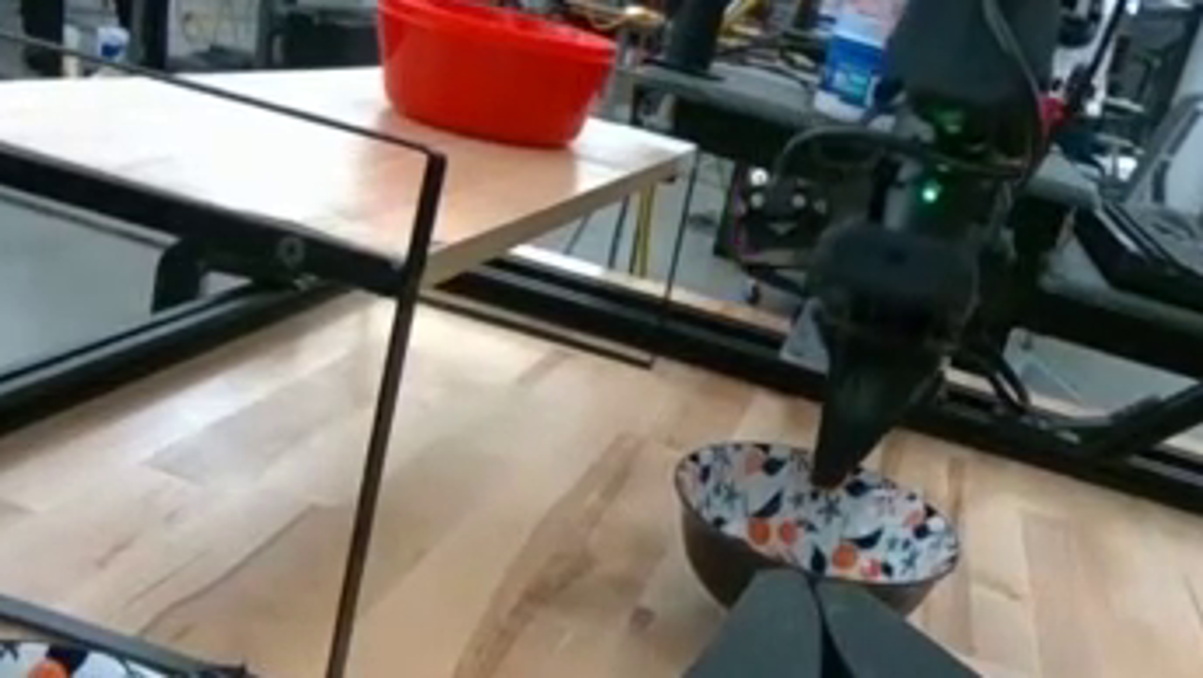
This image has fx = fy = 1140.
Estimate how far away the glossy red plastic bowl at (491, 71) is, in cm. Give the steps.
True size ≈ 13.0 cm
Opposite edges: (384, 46), (591, 97)
Apparent size = sqrt((591 - 384)^2 + (97 - 46)^2) = 213 px
Depth = focal length * true size / apparent size = 1140 * 13.0 / 213 = 69.6 cm
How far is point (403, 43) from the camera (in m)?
0.678
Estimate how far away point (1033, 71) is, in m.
0.443
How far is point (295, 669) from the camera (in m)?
0.468
